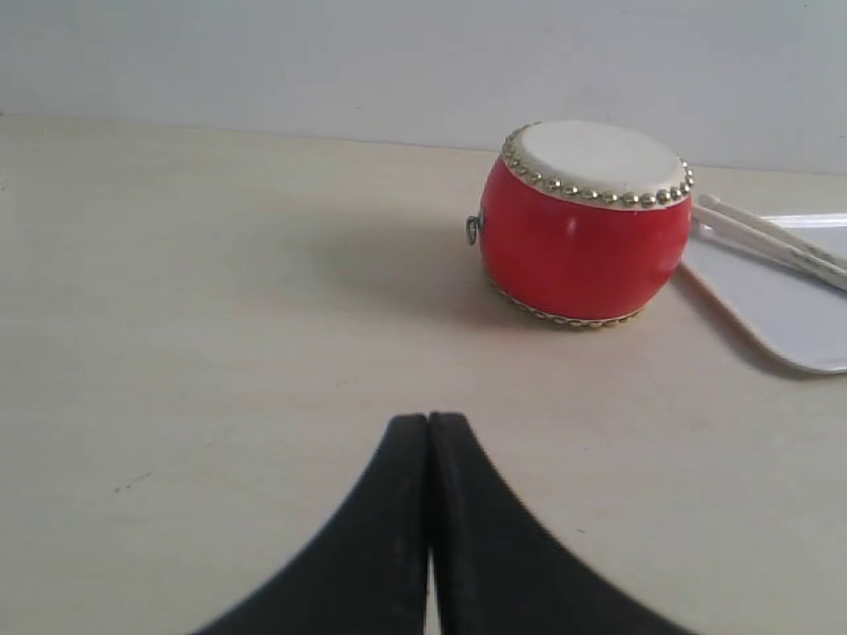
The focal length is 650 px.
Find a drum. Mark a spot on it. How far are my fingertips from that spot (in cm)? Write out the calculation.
Where the fingertips would meet: pixel (429, 461), depth ≈ 12.0 cm
Drum: pixel (580, 225), depth ≈ 38.4 cm
Ahead = object depth - fingertip depth = 38.4 - 12.0 = 26.4 cm
Right of the fingertips ≈ 9.3 cm
Down from the fingertips ≈ -6.9 cm
Straight-line distance = sqrt(ahead^2 + right^2 + down^2) = sqrt(26.4^2 + 9.3^2 + (-6.9)^2) = 28.8 cm
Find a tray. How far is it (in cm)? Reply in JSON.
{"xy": [796, 314], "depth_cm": 47.3}
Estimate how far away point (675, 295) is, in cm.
48.2
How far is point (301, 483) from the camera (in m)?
0.319
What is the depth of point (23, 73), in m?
0.622
